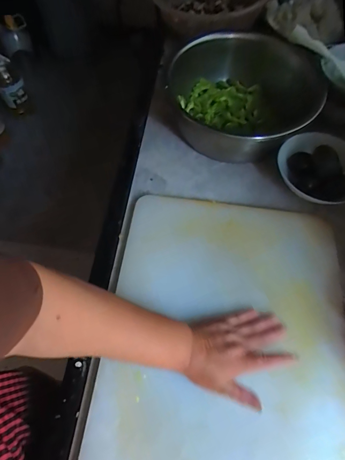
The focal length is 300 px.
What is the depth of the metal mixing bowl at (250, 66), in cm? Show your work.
Opposite edges: (168, 93), (327, 93)
Actual span ~ 31.5 cm
Span in pixels = 327 - 168 = 159 px
Distance = focal length * actual span / span in pixels = 300 * 31.5 / 159 = 59.4 cm
